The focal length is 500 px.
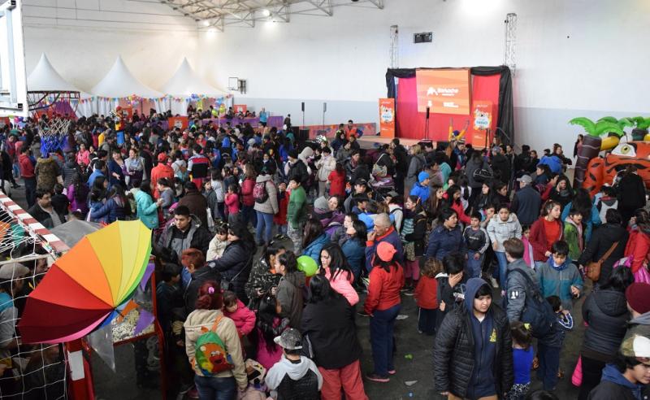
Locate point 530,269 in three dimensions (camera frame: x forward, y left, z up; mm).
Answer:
(4113, -1697, -575)

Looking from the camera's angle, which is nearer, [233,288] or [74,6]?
[233,288]

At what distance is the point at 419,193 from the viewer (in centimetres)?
695

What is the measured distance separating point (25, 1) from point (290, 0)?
47.2 feet

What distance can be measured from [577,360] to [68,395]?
14.9 feet

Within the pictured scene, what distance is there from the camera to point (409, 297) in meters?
6.37

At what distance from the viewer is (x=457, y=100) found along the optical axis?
17297 millimetres

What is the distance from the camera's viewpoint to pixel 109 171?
8852 millimetres

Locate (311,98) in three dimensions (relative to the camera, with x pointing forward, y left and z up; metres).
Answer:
(24.08, 0.65, 4.90)

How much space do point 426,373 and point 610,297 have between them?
1.82 metres

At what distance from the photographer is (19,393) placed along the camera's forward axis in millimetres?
3205

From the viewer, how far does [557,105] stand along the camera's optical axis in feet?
50.1

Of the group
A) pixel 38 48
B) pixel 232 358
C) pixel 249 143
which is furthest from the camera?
pixel 38 48

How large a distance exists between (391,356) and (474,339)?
5.45 feet

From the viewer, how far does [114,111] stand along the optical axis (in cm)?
2103

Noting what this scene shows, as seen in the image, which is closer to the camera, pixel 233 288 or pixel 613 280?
pixel 613 280

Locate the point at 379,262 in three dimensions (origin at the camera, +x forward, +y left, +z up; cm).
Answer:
(418, -46, -52)

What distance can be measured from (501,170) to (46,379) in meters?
8.17

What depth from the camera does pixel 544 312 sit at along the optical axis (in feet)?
12.6

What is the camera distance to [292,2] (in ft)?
77.3

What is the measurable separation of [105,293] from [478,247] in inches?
163

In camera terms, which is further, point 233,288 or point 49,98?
point 49,98

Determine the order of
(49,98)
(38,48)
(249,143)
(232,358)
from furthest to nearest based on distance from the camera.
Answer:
1. (38,48)
2. (49,98)
3. (249,143)
4. (232,358)
